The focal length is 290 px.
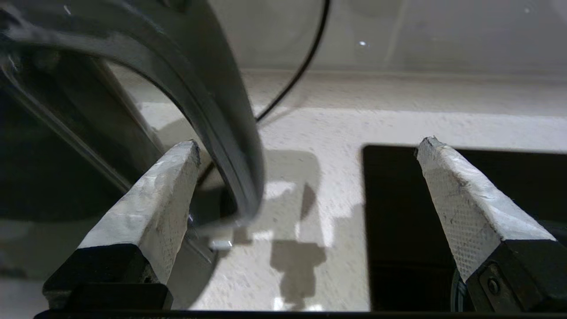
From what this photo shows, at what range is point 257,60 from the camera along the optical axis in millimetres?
319

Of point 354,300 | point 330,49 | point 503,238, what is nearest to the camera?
point 503,238

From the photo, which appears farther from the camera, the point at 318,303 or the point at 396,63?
the point at 396,63

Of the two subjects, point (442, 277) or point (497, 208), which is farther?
point (442, 277)

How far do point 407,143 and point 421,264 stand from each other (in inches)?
5.25

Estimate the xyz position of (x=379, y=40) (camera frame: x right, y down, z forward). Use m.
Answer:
(0.097, -0.122, 0.292)

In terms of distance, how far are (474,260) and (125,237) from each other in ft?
0.302

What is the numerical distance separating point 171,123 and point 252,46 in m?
0.134

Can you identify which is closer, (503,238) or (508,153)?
(503,238)

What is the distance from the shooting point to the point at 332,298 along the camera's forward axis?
239 mm

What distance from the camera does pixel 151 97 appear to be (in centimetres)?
35.9

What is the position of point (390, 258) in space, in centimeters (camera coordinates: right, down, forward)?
(9.4, 8.6, 25.3)

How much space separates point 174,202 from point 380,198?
23.5 centimetres

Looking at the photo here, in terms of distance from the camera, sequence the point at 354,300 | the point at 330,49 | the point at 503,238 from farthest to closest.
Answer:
the point at 330,49 → the point at 354,300 → the point at 503,238

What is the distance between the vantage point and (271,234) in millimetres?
271

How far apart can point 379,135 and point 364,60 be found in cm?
8.5

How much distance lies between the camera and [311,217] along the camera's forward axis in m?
0.279

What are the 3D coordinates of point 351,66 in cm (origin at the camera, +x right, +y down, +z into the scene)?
(7.5, -10.5, 31.9)

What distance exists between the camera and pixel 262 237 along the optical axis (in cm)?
27.0

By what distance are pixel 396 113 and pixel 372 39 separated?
3.83 inches

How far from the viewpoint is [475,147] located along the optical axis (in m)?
0.313

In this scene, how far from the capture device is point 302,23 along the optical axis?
28.0cm

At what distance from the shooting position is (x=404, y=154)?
0.311 m
